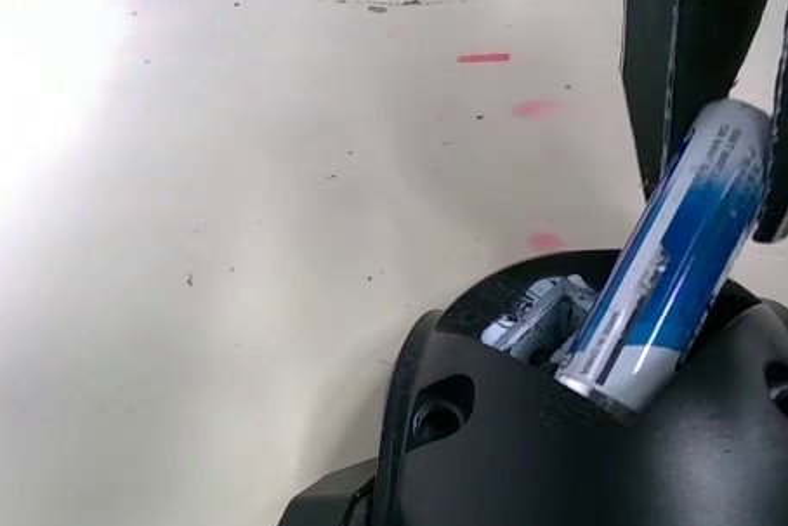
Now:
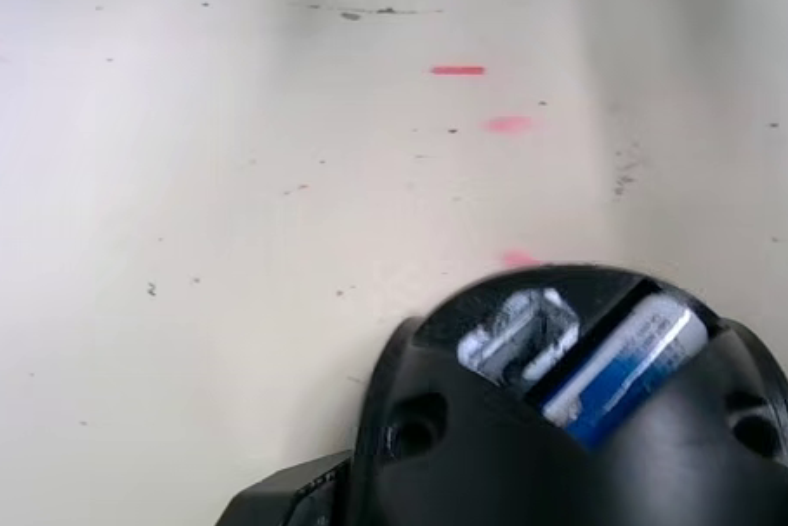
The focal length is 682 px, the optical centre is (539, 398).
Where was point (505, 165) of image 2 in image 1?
[532, 150]
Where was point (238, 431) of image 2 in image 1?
[274, 416]
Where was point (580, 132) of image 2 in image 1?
[607, 115]
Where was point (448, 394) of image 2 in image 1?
[475, 378]
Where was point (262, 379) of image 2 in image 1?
[297, 365]
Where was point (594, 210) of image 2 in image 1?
[622, 192]
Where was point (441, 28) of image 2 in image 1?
[466, 17]
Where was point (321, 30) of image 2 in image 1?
[348, 23]
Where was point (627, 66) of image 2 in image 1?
hidden
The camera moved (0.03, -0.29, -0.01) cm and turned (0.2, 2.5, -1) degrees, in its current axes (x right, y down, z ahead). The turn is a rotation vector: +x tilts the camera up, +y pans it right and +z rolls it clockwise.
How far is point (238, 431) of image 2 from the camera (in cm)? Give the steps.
Same point in image 1: (274, 416)
Lens distortion: small
With the camera's turn undone = (274, 416) rotated by (-0.2, -2.5, 1) degrees = (239, 414)
Disparity in y = 414 − 431 = -17 px
Pixels from centre = 414 − 398 = 16 px
Depth = (focal length × move down − pixels from centre × move ahead) ÷ disparity = (682 × (-0.29) − 16 × (-0.01)) ÷ (-17) = (-197.78 − (-0.16)) ÷ (-17) = -197.62 ÷ (-17) = 11.6 cm
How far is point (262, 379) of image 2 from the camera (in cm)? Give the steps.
Same point in image 1: (297, 365)
Lens distortion: small
With the camera's turn undone = (297, 365) rotated by (-0.2, -2.5, 1) degrees = (264, 362)
Disparity in y = 362 − 379 = -17 px
Pixels from centre = 362 − 398 = -36 px
Depth = (focal length × move down − pixels from centre × move ahead) ÷ disparity = (682 × (-0.29) − (-36) × (-0.01)) ÷ (-17) = (-197.78 − 0.36) ÷ (-17) = -198.14 ÷ (-17) = 11.7 cm
